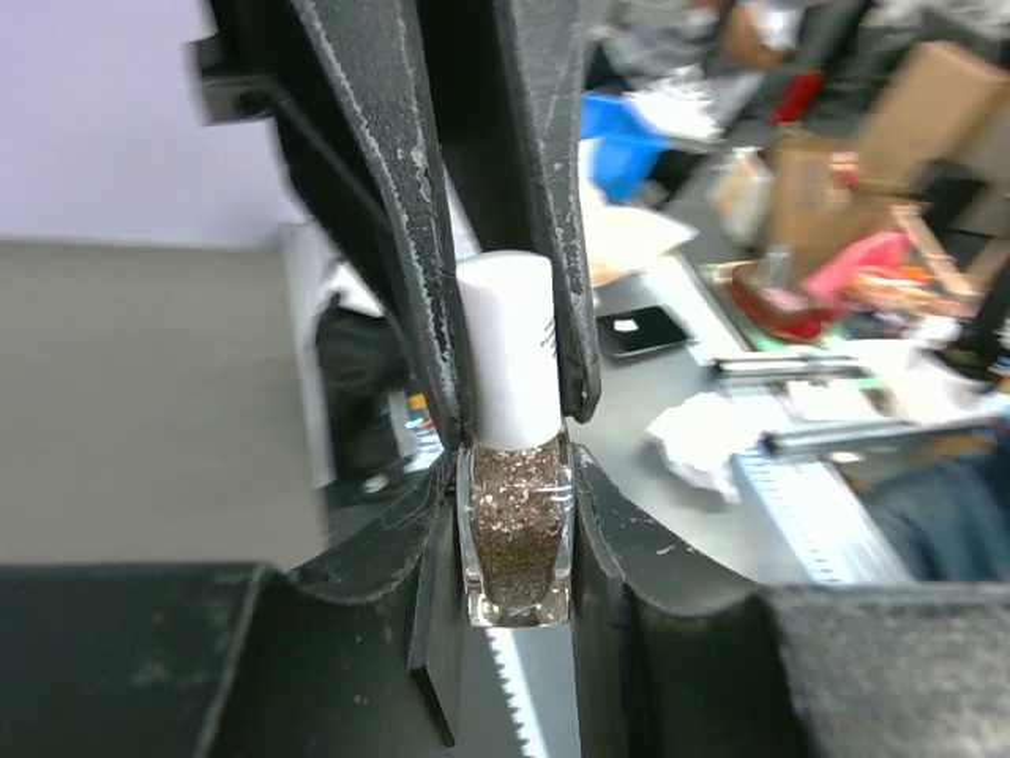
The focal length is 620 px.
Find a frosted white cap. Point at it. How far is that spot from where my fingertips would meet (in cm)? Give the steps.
Where the fingertips would meet: pixel (517, 459), depth ≈ 14.9 cm
Frosted white cap: pixel (507, 292), depth ≈ 9.0 cm
Ahead = object depth − fingertip depth = 9.0 − 14.9 = -5.9 cm
Right of the fingertips ≈ -0.2 cm
Down from the fingertips ≈ -3.2 cm
Total distance = √(ahead² + right² + down²) = √((-5.9)² + (-0.2)² + (-3.2)²) = 6.7 cm
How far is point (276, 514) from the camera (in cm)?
51.4
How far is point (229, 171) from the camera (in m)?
0.678
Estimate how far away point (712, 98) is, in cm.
140.6
